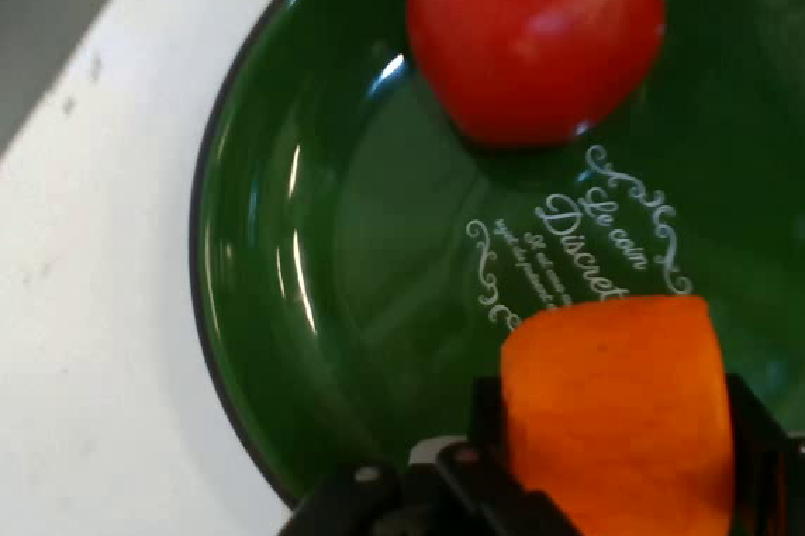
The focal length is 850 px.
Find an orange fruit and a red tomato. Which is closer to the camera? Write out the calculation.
Orange fruit: at (619, 419), depth ≈ 15.6 cm
Red tomato: at (535, 26), depth ≈ 20.9 cm
Comparison: 15.6 < 20.9
Closer: orange fruit
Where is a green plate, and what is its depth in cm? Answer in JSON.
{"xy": [311, 270], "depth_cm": 26.8}
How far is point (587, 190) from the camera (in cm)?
26.3
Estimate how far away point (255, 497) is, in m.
0.27
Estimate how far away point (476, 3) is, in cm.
21.1
